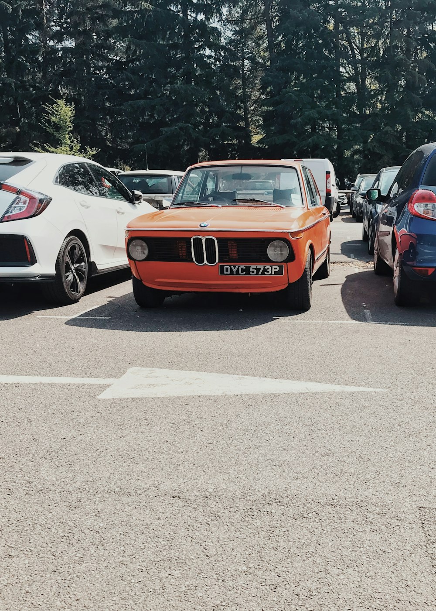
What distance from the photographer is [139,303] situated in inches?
290

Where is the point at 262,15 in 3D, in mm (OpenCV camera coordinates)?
(3371, -21818, 51188)

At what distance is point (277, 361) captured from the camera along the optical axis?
17.0 feet

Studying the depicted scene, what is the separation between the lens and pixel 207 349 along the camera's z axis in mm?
5602

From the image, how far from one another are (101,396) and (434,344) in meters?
2.88

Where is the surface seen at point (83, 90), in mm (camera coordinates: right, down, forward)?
(-9173, -14692, 46438)

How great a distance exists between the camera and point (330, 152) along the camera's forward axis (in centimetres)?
4503

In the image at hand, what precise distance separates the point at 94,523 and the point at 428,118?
4851 centimetres

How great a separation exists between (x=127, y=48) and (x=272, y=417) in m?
47.1

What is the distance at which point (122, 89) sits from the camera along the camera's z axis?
4794 cm

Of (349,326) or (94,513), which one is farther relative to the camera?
(349,326)

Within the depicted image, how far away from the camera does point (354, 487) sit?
3.04m

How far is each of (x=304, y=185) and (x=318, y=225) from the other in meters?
0.54

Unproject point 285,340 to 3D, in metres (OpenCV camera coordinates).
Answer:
(0.58, 0.30, 5.89)

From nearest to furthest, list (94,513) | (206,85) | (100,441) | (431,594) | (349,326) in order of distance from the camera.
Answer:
1. (431,594)
2. (94,513)
3. (100,441)
4. (349,326)
5. (206,85)

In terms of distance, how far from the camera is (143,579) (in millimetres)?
2359

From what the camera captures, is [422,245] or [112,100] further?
[112,100]

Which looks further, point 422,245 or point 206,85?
point 206,85

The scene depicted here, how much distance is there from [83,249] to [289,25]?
145 ft

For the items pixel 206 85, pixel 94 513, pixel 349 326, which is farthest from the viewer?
pixel 206 85

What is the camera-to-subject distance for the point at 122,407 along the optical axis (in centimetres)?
418

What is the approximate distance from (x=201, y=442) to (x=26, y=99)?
150 feet

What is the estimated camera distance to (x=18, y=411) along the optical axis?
411cm
